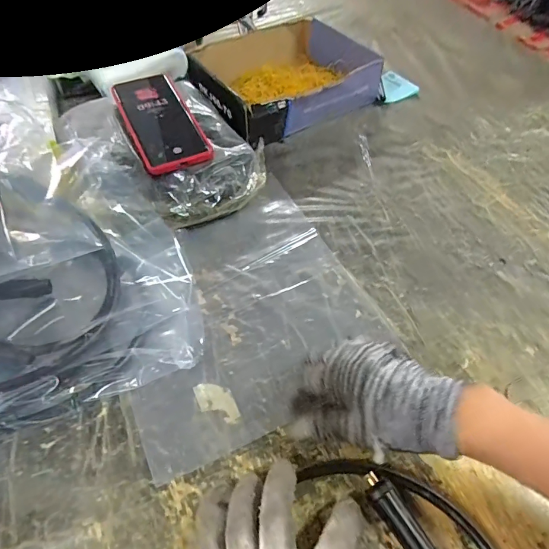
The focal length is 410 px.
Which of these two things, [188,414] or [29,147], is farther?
[29,147]

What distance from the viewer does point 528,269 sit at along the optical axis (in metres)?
0.457

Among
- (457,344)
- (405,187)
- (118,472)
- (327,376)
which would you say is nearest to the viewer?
(327,376)

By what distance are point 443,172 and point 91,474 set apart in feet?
1.761

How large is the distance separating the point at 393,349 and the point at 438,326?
12.5 cm

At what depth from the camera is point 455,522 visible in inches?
11.98

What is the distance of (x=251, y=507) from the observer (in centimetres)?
28.7

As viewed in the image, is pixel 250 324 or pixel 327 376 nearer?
pixel 327 376

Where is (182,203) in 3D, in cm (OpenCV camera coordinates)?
(-10.3, -8.1, 45.7)

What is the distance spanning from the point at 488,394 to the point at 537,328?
0.190 metres

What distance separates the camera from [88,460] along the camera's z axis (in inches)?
13.02

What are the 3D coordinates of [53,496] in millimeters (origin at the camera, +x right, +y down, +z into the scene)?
(-171, 172, 314)

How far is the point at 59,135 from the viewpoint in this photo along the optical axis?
1.801 feet

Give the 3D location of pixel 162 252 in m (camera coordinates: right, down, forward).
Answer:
(-0.122, -0.024, 0.440)

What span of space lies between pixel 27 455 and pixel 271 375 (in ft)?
0.695

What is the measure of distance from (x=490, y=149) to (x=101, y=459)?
0.625 meters

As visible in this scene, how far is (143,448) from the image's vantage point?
1.101 feet

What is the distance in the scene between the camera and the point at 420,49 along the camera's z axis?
31.18 inches

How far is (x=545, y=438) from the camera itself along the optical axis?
0.808 feet

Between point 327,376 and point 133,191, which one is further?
point 133,191

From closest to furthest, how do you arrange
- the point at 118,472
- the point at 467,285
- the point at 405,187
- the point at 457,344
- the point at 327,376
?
the point at 327,376 → the point at 118,472 → the point at 457,344 → the point at 467,285 → the point at 405,187

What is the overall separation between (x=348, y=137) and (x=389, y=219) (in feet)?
0.546

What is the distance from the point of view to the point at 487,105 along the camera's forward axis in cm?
66.3
